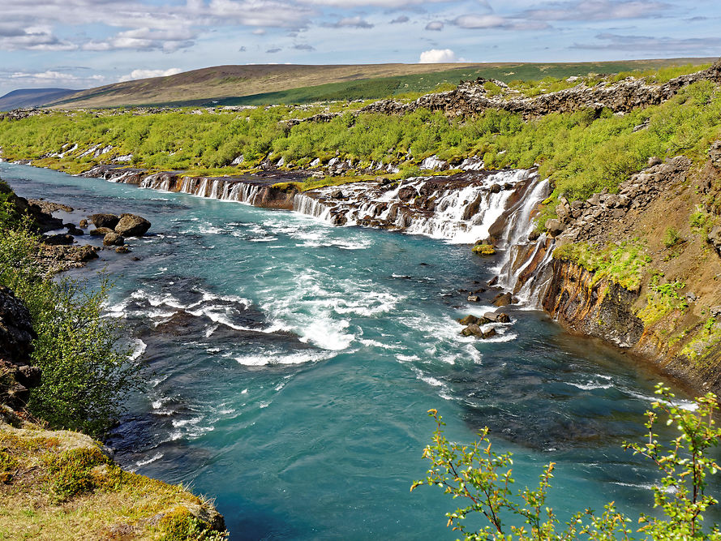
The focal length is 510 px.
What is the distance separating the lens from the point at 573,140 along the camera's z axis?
6042 cm

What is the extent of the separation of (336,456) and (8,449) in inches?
438

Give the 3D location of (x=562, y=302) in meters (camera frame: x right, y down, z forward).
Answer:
(13.19, 2.06, 32.98)

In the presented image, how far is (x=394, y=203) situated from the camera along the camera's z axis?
62.0 m

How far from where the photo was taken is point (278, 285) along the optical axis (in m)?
40.3

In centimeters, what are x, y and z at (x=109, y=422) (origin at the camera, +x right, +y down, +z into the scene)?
(-1006, 609, 2073)

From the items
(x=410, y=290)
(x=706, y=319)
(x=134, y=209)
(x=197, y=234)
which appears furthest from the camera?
(x=134, y=209)

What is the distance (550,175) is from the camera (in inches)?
1944

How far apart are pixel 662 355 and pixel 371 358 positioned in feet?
49.7

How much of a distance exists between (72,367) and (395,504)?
501 inches

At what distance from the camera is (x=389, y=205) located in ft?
204

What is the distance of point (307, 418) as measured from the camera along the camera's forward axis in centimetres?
2303

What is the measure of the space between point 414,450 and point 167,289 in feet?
84.2

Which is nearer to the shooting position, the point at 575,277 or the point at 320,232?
the point at 575,277

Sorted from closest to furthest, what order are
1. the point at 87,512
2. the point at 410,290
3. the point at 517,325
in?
the point at 87,512 → the point at 517,325 → the point at 410,290

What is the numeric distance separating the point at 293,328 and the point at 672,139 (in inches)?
1196

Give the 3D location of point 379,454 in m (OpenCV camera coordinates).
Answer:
(0.76, 7.42, 20.53)

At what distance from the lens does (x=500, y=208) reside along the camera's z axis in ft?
176

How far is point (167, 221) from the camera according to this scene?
64650 mm

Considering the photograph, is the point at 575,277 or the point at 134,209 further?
the point at 134,209

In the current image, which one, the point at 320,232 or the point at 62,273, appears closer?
the point at 62,273

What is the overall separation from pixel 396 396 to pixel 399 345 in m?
5.45

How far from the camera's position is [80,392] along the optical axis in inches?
760
